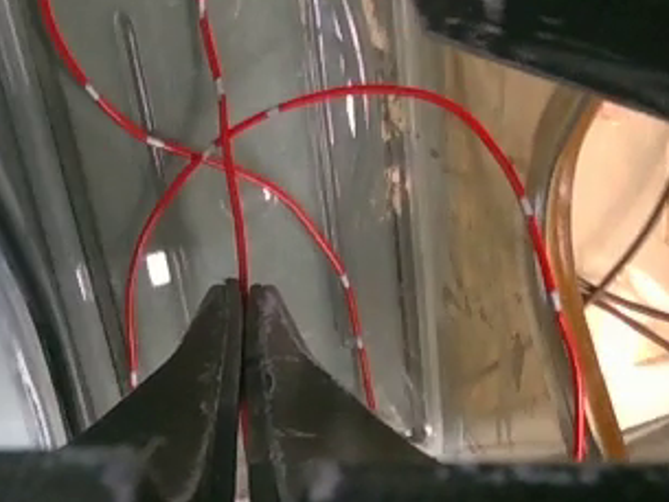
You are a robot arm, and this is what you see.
> Which is nearer in depth, the spot at pixel (426,325) or the spot at pixel (150,246)? Tell me briefly.
The spot at pixel (150,246).
> Which is the more faraway one, the spot at pixel (512,343) or the spot at pixel (654,88)? Tell me briefly.
Looks like the spot at pixel (512,343).
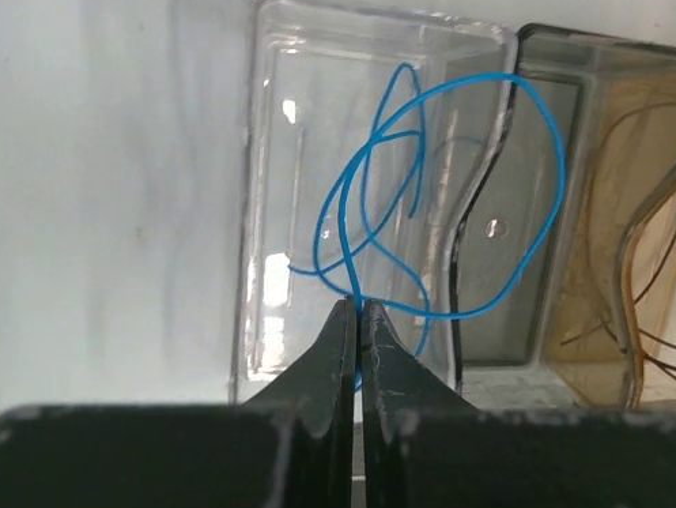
> Which is nearer in depth, the spot at pixel (646,323) or the spot at pixel (444,286)? Tell me briefly.
The spot at pixel (444,286).
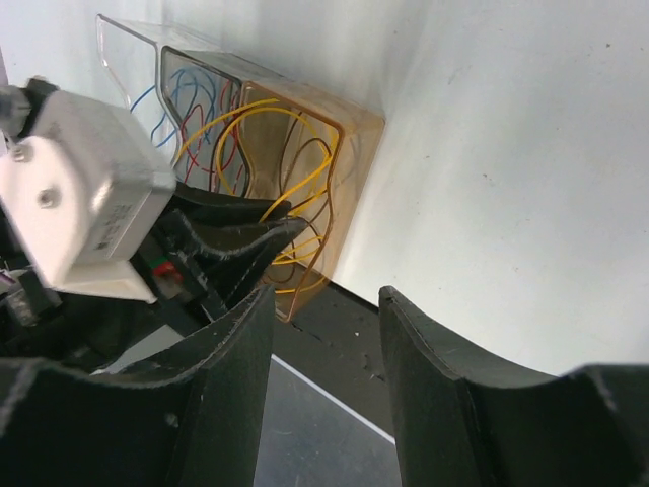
> Which is nearer in depth, the spot at pixel (92,300) or the amber tray at (360,142)? Tell me briefly.
The spot at pixel (92,300).
